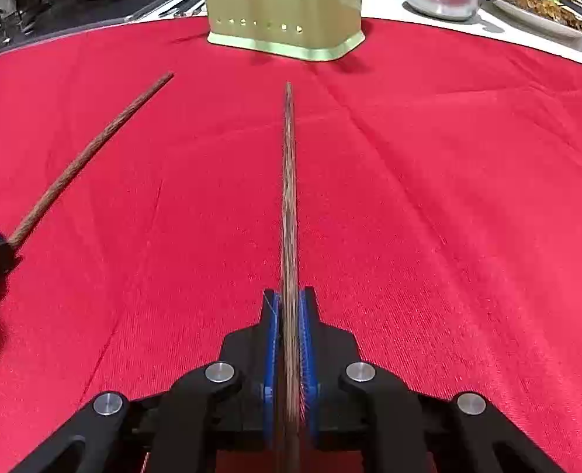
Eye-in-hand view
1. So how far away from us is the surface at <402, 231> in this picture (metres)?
about 0.155 m
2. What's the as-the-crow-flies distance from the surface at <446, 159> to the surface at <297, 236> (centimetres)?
about 9.6 cm
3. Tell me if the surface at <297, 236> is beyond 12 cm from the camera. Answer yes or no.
yes
